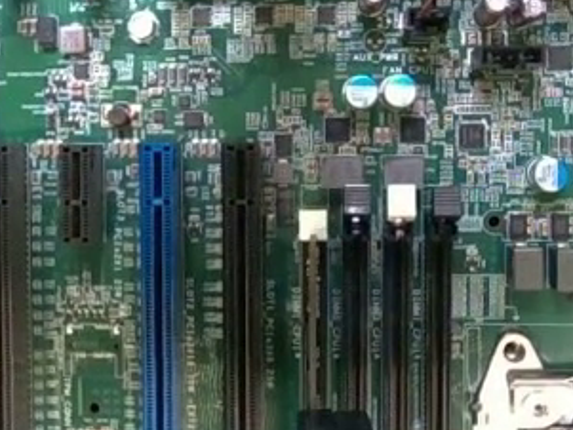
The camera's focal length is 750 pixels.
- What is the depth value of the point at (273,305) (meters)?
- 0.195 m.
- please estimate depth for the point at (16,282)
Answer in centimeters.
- 19.5 cm.
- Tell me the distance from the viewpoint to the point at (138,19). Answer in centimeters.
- 18.8 cm.
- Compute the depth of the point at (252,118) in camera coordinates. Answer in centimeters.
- 19.1 cm.
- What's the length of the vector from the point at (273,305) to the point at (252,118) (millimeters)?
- 48 mm.
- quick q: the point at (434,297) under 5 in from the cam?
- No.
